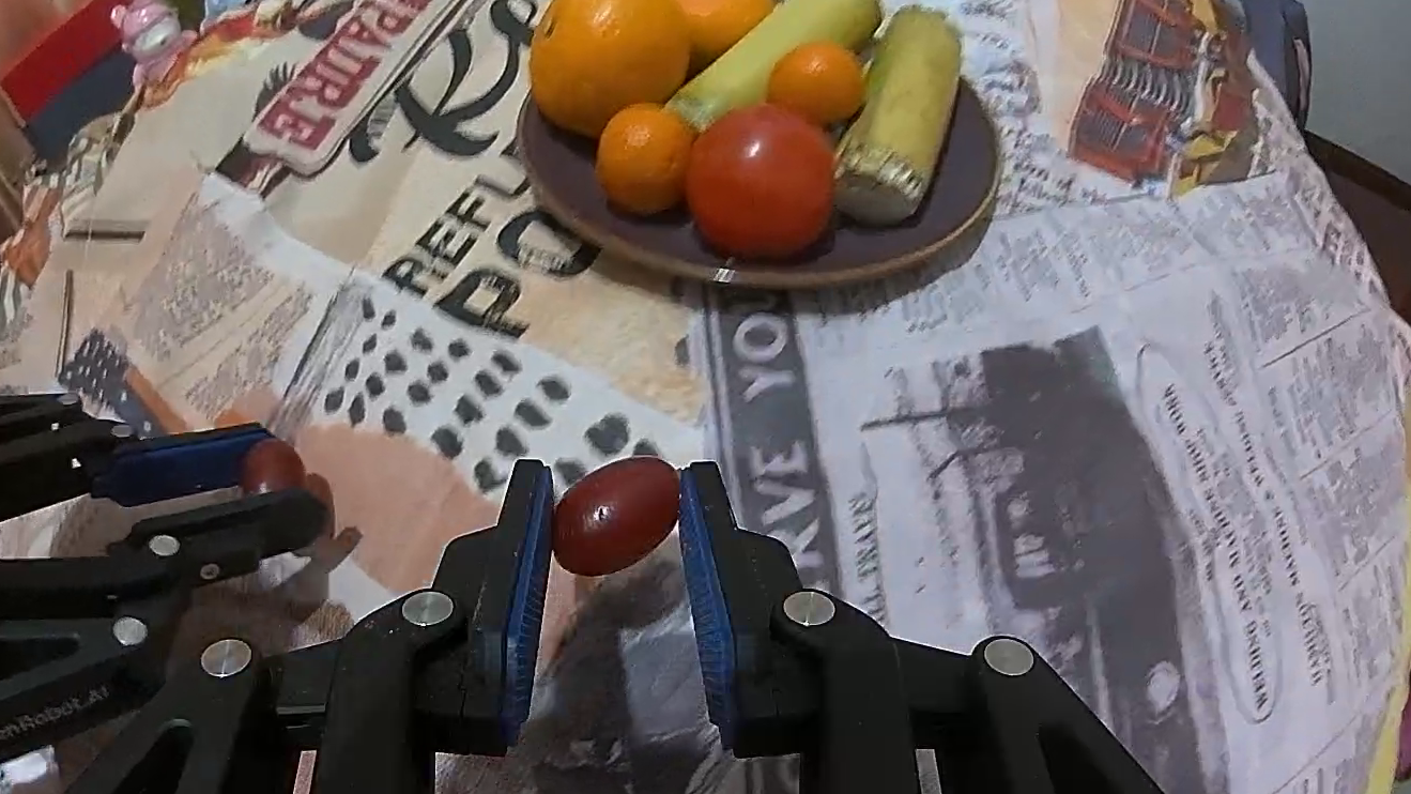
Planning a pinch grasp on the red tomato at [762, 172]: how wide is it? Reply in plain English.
The width of the red tomato at [762, 172] is 4.6 centimeters.

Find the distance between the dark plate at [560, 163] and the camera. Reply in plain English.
The distance between the camera and the dark plate at [560, 163] comes out to 25.0 centimeters.

